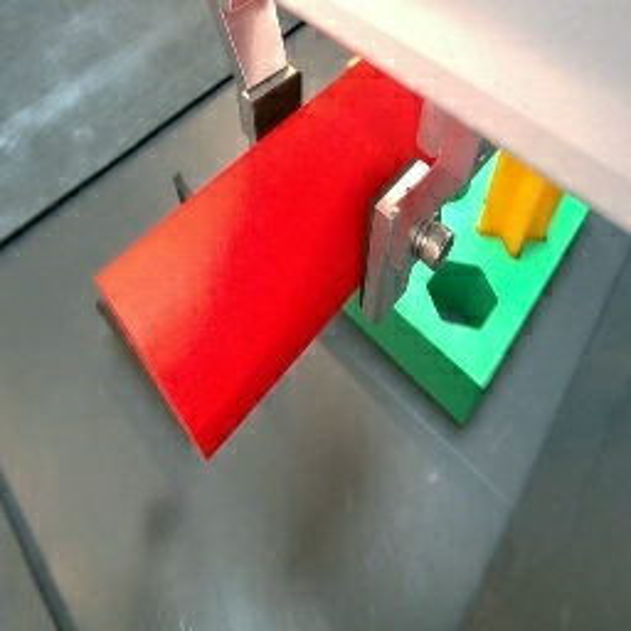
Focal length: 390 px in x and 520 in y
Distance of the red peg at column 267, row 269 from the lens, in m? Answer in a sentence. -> Along the camera's viewing axis, the red peg at column 267, row 269 is 0.113 m out.
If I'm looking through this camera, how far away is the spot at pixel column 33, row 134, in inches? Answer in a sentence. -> The distance from the camera to the spot at pixel column 33, row 134 is 16.8 in.
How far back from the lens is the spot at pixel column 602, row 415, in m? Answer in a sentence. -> The camera sees the spot at pixel column 602, row 415 at a depth of 0.269 m.
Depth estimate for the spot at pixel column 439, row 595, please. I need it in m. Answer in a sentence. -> The spot at pixel column 439, row 595 is at a depth of 0.250 m.
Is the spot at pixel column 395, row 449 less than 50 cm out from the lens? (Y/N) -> Y
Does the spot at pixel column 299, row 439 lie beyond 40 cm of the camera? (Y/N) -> N
